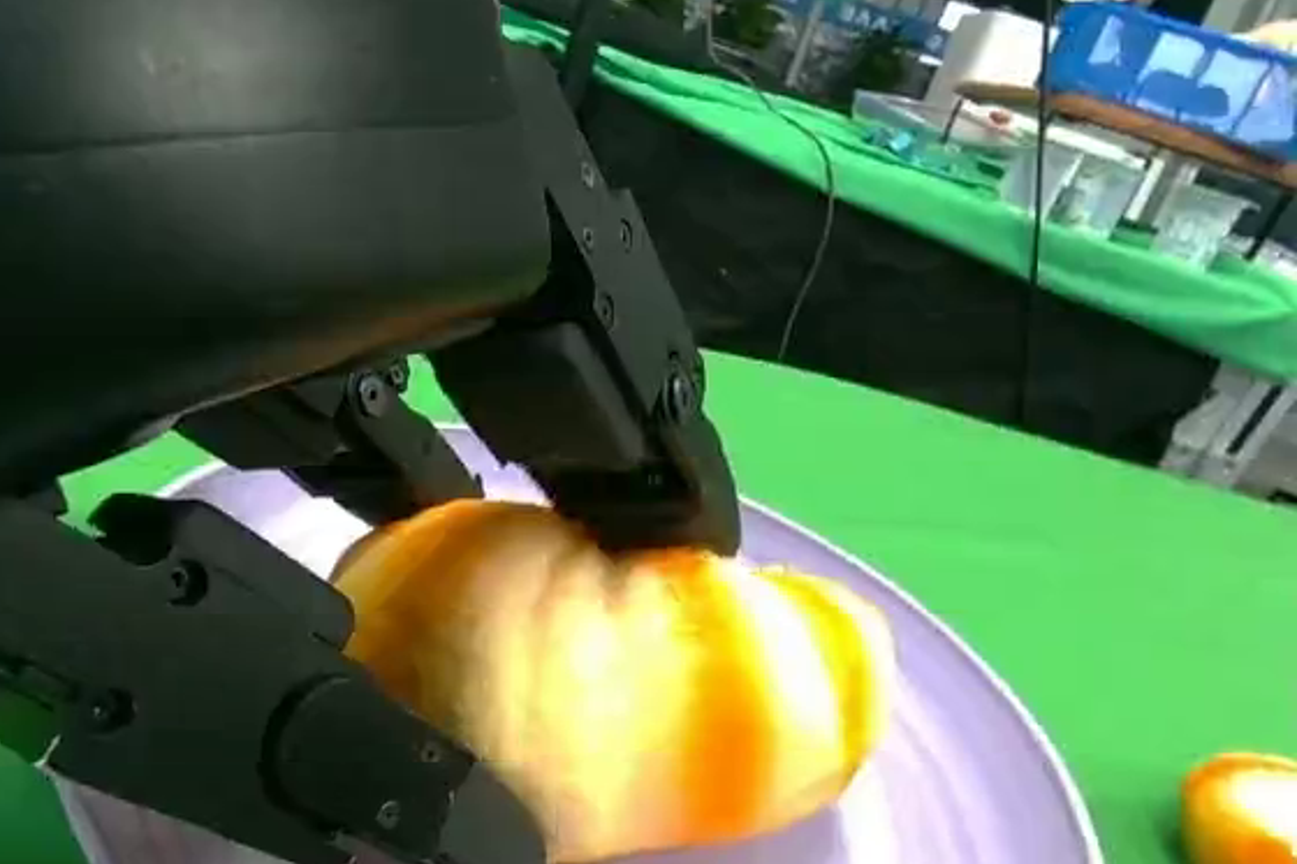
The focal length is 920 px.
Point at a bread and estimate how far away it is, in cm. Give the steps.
Location: (665, 700)
Edge pixels: (554, 862), (633, 555)
Size in pixels = sqrt((633 - 554)^2 + (862 - 555)^2) = 317 px
Physical size ≈ 4.7 cm
Depth = focal length * physical size / size in pixels = 920 * 4.7 / 317 = 13.6 cm
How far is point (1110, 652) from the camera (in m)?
0.295
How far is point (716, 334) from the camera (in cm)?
80.7
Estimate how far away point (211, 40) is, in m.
0.061
